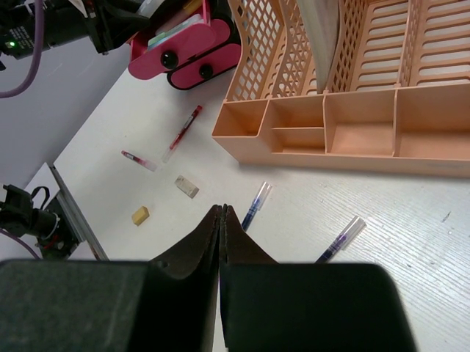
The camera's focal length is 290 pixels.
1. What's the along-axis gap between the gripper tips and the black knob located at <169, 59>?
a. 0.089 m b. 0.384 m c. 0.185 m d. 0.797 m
b
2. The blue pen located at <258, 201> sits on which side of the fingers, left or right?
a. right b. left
a
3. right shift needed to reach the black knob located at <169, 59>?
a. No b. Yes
a
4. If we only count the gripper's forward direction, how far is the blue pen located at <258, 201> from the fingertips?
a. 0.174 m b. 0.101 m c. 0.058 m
a
